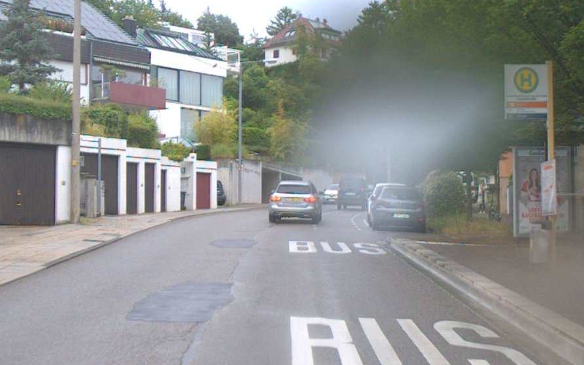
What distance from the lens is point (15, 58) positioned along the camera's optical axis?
55.0 meters

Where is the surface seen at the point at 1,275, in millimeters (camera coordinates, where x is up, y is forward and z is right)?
(-1340, 15883, -4372)

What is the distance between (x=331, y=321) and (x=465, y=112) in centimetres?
1613

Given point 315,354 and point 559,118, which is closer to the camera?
point 315,354

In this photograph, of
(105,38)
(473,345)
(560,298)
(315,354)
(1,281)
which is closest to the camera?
(315,354)

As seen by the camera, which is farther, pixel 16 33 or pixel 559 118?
pixel 16 33

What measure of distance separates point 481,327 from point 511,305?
1115mm

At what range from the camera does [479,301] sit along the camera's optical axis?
14455 millimetres

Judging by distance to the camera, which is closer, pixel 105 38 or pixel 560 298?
pixel 560 298

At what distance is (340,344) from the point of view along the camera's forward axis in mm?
10043

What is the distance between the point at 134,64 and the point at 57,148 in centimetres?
3427

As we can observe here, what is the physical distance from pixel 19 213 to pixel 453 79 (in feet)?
44.6

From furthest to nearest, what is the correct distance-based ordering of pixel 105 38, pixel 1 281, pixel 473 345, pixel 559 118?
1. pixel 105 38
2. pixel 559 118
3. pixel 1 281
4. pixel 473 345

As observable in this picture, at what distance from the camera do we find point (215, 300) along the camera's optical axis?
13.4 metres

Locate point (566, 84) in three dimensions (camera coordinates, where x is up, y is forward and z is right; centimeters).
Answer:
(172, 1944, 507)

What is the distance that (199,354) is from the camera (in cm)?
939

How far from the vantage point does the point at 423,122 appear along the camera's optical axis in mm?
34066

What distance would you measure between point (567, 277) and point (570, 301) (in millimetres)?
3679

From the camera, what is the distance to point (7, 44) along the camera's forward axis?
54.8 m

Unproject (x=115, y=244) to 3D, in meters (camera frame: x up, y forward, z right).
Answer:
(-1.30, 23.13, -3.88)

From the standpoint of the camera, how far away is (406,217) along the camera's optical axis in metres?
33.8

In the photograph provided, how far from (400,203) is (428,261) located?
1371cm

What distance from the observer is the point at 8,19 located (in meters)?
54.5
